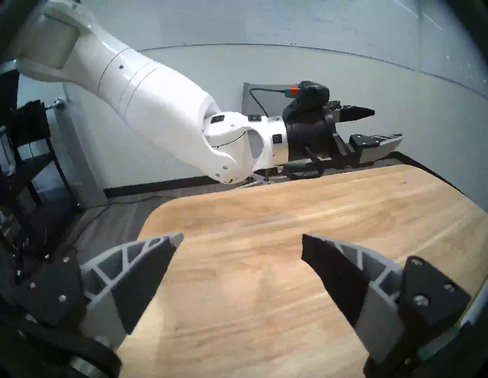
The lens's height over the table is 28.0cm.
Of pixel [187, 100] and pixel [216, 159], pixel [216, 159] is lower.
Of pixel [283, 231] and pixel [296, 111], pixel [296, 111] is higher.
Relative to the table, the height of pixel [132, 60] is 30.4cm.
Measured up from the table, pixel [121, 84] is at 27.7cm.
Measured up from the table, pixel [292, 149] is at 17.9cm.
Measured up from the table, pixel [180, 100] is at 25.1cm.
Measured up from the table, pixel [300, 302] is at 0.0cm.
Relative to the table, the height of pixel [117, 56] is 31.2cm.
